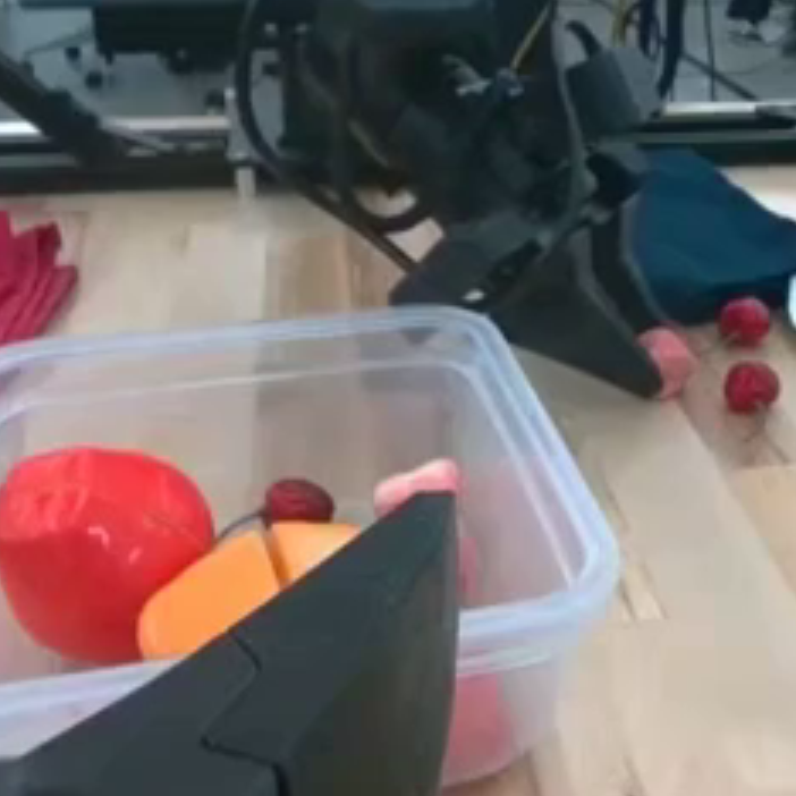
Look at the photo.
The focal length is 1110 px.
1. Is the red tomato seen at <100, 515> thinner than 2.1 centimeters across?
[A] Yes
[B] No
[B]
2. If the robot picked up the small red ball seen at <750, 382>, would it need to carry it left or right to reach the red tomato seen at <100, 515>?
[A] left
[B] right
[A]
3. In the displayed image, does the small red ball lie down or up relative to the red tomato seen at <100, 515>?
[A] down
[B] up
[B]
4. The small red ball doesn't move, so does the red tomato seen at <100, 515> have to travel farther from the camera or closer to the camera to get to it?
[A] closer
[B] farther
[B]
